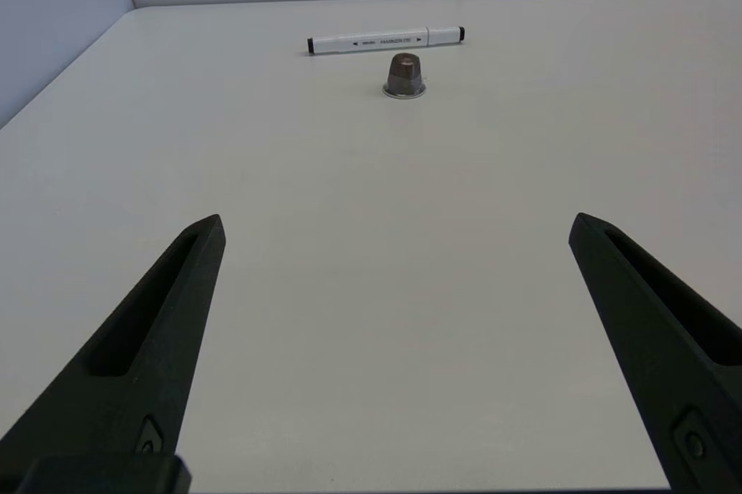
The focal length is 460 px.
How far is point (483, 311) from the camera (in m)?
0.223
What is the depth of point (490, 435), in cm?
17.9
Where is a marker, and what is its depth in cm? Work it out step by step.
Position in the image: (427, 36)
Endpoints: (308, 46), (463, 33)
Size in pixels = √((463 − 308)² + (46 − 33)²) = 156 px
Physical size ≈ 15.4 cm
Distance = focal length × physical size ÷ size in pixels = 460 × 15.4 ÷ 156 = 45.4 cm
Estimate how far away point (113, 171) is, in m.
0.321
